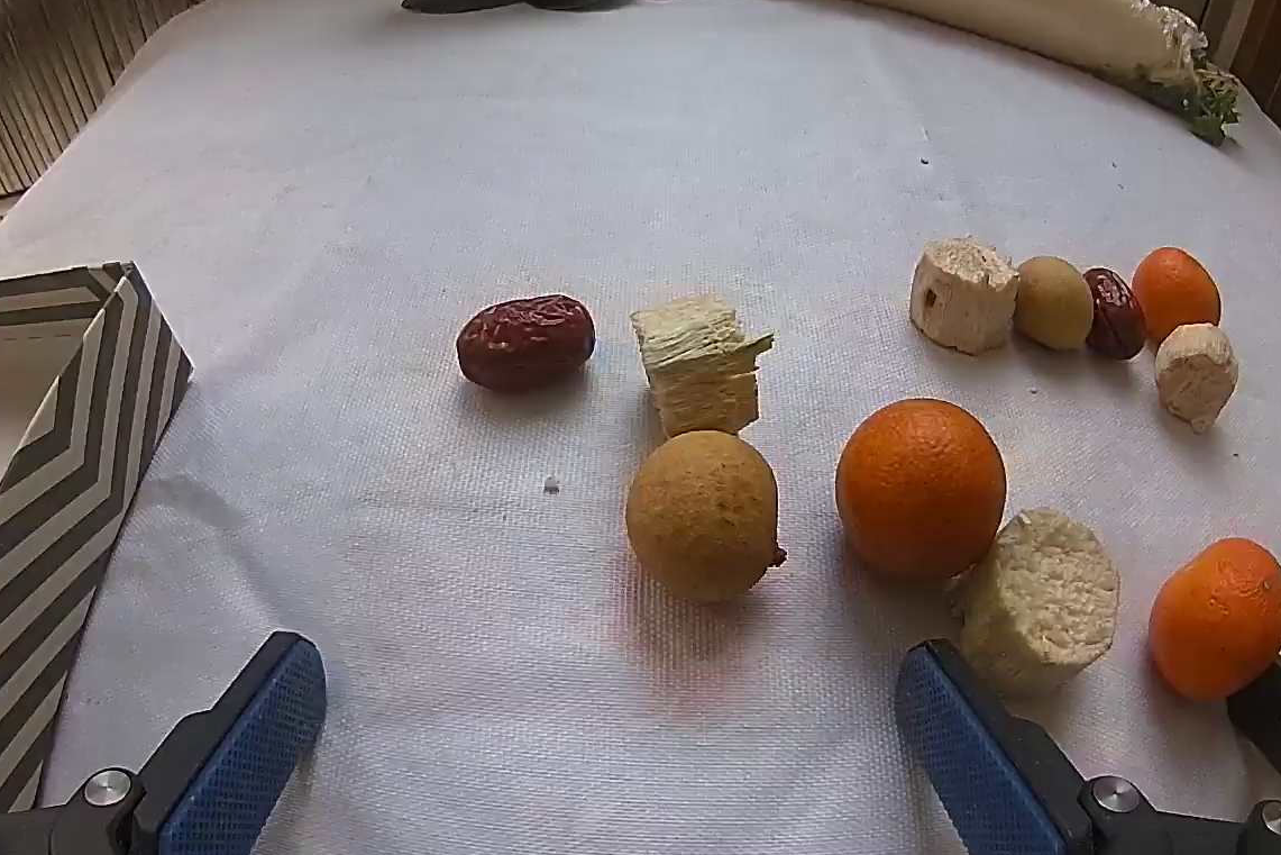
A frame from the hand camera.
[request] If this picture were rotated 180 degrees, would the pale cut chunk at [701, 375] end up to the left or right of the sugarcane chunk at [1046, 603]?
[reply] right
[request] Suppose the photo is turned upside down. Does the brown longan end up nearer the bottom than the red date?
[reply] no
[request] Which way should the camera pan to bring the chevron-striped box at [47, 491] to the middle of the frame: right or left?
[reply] left
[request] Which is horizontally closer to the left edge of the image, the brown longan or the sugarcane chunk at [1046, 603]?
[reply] the brown longan
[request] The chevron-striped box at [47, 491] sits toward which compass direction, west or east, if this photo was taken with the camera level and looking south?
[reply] east
